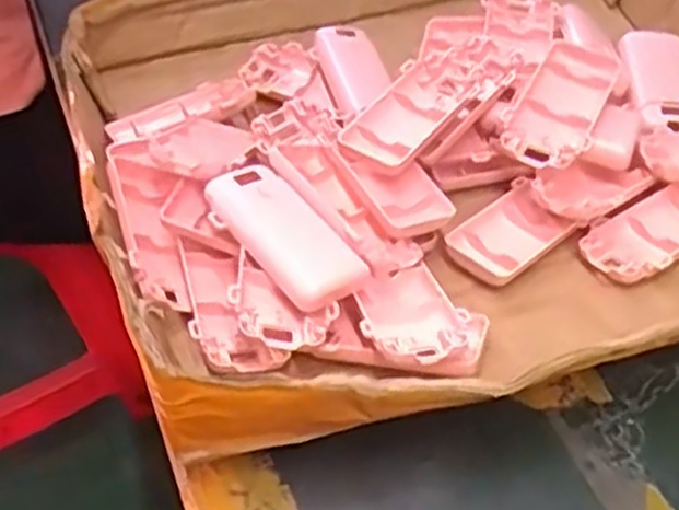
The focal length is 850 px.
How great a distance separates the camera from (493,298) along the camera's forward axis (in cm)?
45.8

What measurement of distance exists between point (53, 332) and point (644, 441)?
45.92 inches

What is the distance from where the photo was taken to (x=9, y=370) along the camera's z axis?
1450mm

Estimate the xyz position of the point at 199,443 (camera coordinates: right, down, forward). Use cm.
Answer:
(-6.1, 8.3, 37.8)

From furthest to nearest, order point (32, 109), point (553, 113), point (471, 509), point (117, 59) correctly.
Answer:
1. point (32, 109)
2. point (117, 59)
3. point (553, 113)
4. point (471, 509)

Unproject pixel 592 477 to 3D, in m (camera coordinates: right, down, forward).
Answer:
(0.118, 0.104, 0.388)

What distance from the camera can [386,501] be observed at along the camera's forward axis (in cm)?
39.2

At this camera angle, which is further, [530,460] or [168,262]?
[168,262]

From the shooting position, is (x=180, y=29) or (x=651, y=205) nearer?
(x=651, y=205)

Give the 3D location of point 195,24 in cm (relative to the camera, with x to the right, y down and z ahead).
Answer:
(-9.7, -15.6, 58.9)

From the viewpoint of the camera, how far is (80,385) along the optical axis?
113.8 centimetres

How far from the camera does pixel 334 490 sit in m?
0.398

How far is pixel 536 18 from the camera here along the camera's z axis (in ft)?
1.872

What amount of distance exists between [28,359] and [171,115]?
99.6cm

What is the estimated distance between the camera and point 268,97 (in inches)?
22.15

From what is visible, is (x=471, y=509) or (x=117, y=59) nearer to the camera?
(x=471, y=509)

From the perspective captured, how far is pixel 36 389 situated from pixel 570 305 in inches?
33.21

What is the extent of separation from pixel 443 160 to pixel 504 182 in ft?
0.129

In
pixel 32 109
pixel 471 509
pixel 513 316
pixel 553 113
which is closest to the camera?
pixel 471 509

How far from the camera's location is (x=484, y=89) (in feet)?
1.612

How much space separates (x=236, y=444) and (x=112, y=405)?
833 millimetres

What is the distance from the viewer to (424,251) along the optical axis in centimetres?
47.3

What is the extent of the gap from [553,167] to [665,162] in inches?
2.62
